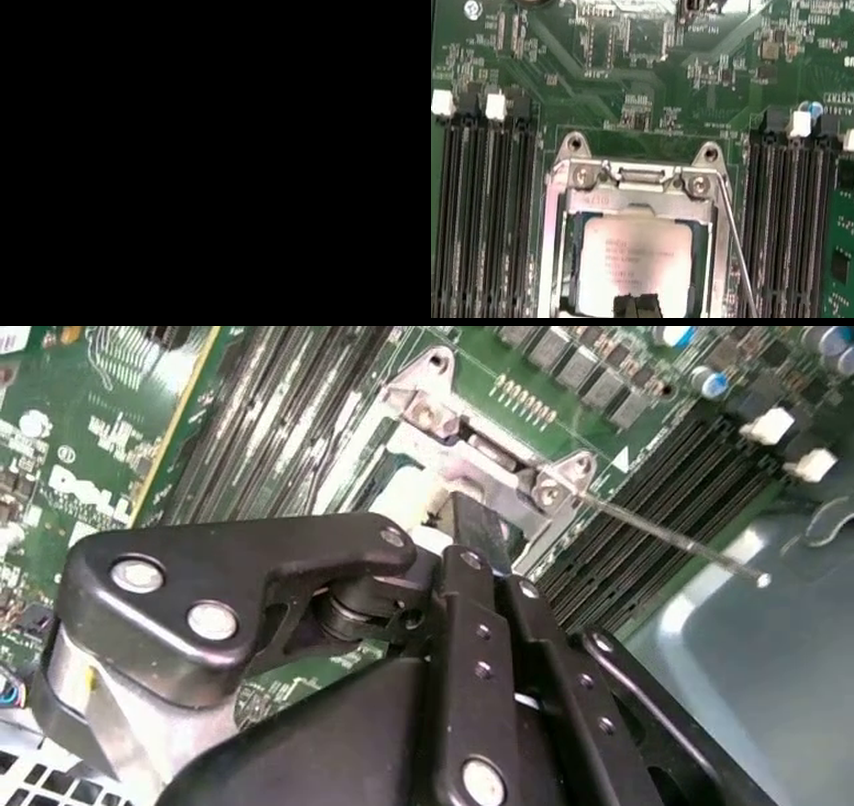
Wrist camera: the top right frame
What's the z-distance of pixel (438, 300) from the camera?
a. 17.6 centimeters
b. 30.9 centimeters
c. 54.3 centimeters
a
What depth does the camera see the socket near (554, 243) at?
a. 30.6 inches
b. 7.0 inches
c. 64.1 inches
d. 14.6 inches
b
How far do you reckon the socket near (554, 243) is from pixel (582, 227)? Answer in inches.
0.6 inches.
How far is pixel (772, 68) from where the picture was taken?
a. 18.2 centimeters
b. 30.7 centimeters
a
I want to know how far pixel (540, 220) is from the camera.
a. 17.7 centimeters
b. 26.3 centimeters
a
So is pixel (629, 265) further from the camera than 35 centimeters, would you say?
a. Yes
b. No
b
